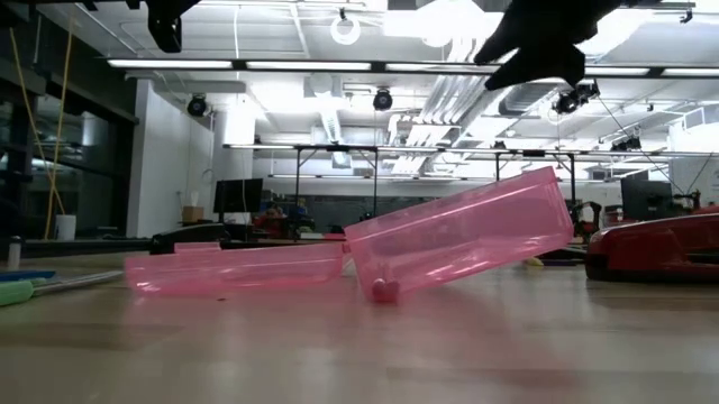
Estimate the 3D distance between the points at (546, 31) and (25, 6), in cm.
51.0
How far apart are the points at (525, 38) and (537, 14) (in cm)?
2.5
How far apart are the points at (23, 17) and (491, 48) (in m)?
0.468
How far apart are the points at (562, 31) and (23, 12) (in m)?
0.542
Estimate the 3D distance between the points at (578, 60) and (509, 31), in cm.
11.1
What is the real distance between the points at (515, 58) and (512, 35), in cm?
6.1
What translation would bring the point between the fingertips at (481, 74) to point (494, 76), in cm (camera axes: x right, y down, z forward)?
1.9, -0.3, 1.5
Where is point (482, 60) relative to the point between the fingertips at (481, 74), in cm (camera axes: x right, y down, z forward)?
-0.7, -0.5, -2.5
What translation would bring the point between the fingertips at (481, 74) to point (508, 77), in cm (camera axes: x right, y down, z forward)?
3.1, 0.1, 0.8
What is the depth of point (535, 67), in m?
0.377
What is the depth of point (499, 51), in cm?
34.1
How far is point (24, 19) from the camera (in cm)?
37.4
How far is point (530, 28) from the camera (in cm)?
32.1
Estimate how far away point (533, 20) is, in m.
0.320
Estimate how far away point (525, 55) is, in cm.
38.6
